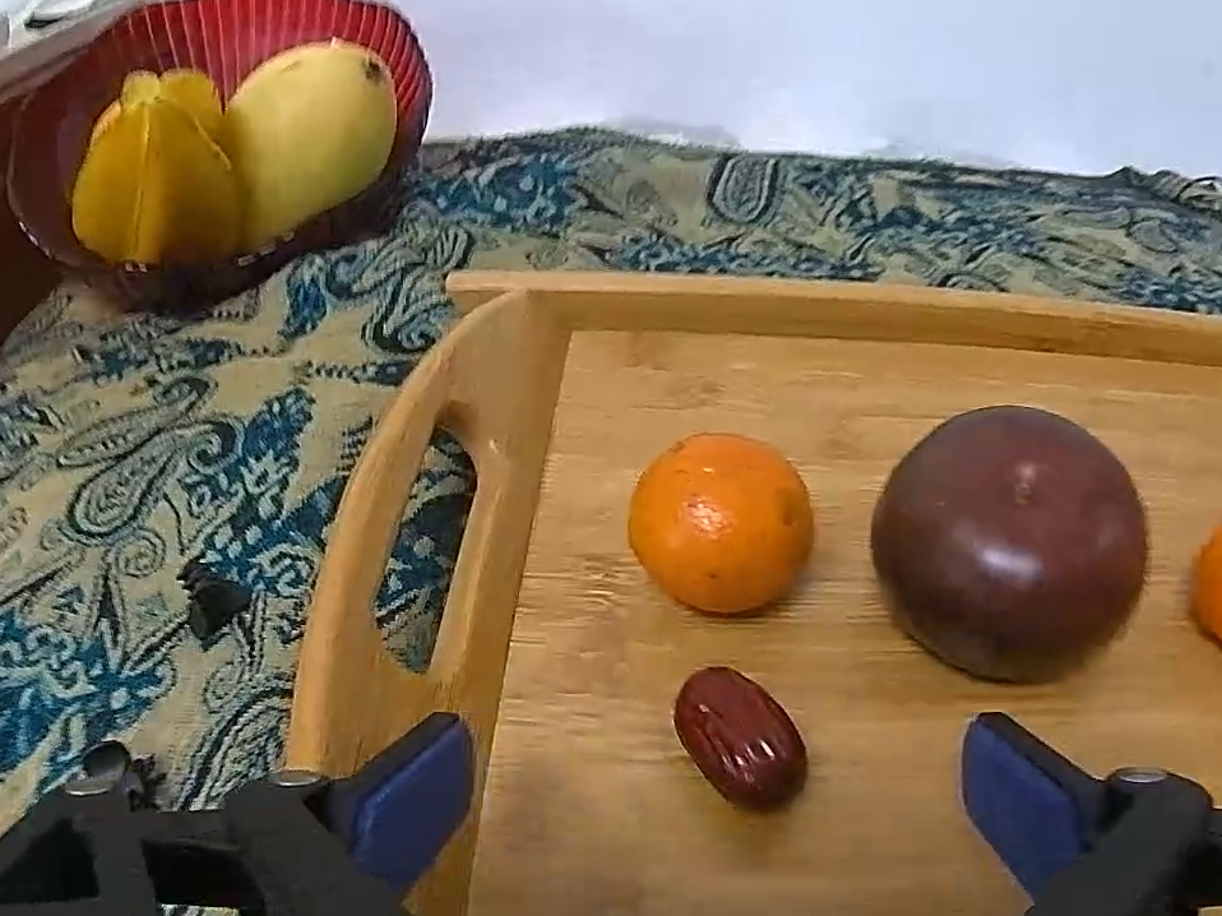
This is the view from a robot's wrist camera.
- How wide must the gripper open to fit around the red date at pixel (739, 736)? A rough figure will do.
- 2 cm
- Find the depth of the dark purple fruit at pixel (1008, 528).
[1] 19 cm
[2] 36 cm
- 1
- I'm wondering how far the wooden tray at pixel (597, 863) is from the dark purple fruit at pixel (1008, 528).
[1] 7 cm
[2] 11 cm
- 2
